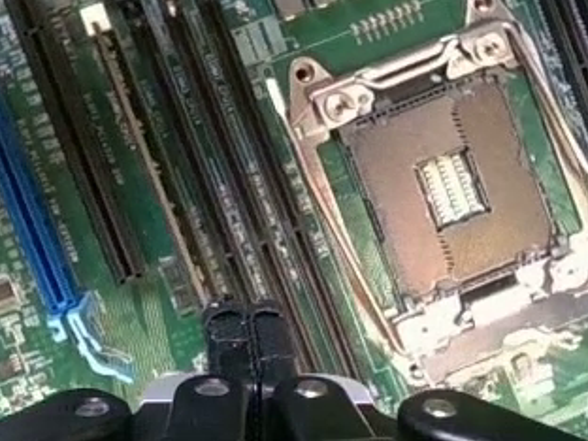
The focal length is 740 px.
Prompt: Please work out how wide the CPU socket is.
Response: Close to 0.077 m.

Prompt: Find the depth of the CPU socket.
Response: Around 0.216 m.

